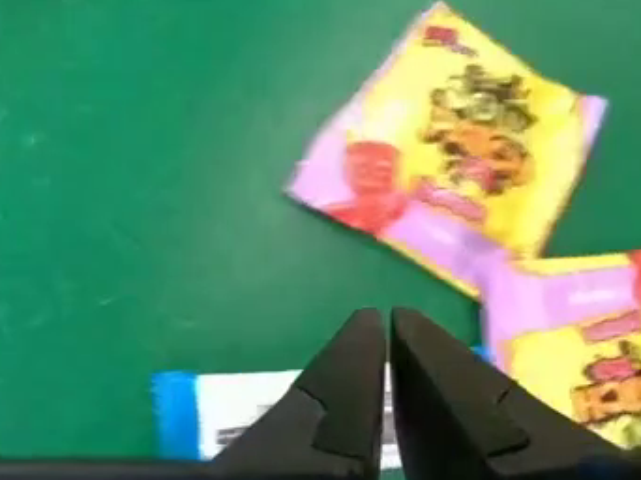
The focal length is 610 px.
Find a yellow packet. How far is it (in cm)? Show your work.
Location: (441, 162)
Edge pixels: (356, 94), (561, 211)
Size in pixels = sqrt((561 - 356)**2 + (211 - 94)**2) = 236 px
Real size ~ 7.6 cm
Depth = focal length * real size / size in pixels = 610 * 7.6 / 236 = 19.6 cm
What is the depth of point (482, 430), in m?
0.064
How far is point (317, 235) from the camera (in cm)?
17.6
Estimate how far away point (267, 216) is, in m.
0.173
